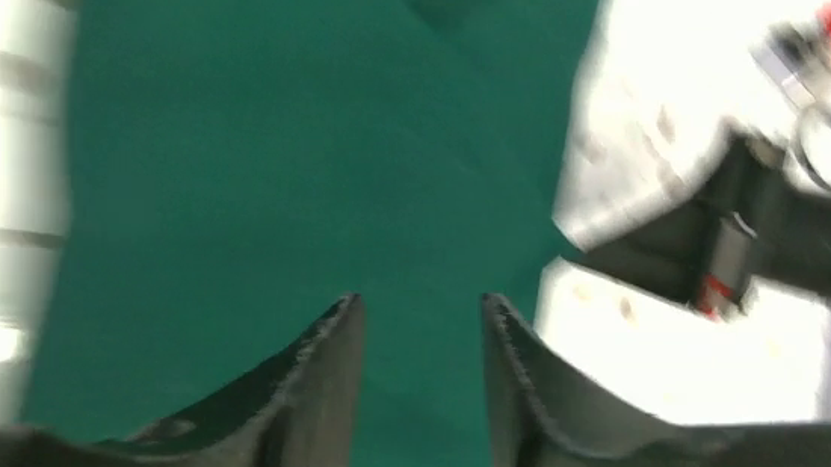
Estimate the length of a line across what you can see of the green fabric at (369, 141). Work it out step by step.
Real span ~ 27.5 cm
Edges: (69, 100), (559, 168)
Span in the image = sqrt((559 - 69)**2 + (168 - 100)**2) = 495 px
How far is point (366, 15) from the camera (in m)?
0.295
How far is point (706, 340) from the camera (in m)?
0.527
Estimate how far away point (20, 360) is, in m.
0.258
